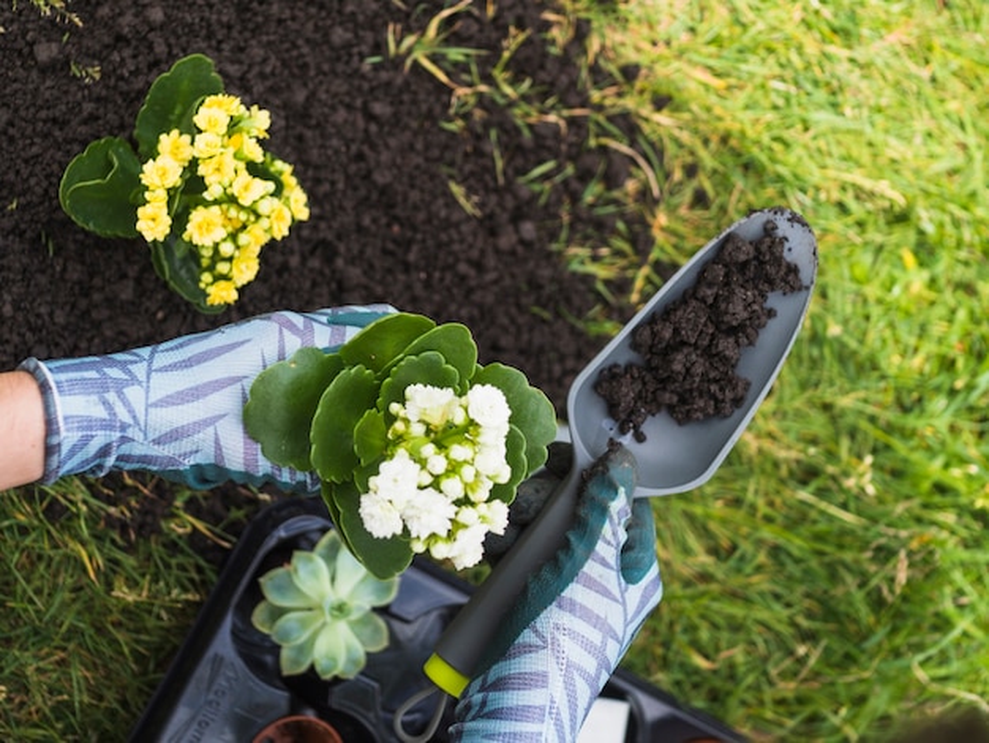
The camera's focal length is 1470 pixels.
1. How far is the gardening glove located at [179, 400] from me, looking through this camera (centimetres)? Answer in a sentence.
The range from the camera to the gardening glove located at [179, 400] is 79.3 cm.
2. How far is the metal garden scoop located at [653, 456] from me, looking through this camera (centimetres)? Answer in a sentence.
The range from the camera to the metal garden scoop located at [653, 456] is 88.7 cm.
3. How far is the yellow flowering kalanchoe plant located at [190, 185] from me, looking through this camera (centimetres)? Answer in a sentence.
The range from the camera to the yellow flowering kalanchoe plant located at [190, 185] is 84.4 cm.
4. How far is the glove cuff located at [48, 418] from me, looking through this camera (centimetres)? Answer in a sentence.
The range from the camera to the glove cuff located at [48, 418] is 76.0 cm.
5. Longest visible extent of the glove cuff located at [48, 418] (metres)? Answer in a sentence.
In real life, the glove cuff located at [48, 418] is about 0.063 m long.
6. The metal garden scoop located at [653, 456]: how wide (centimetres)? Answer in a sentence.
Edge to edge, the metal garden scoop located at [653, 456] spans 9.3 cm.
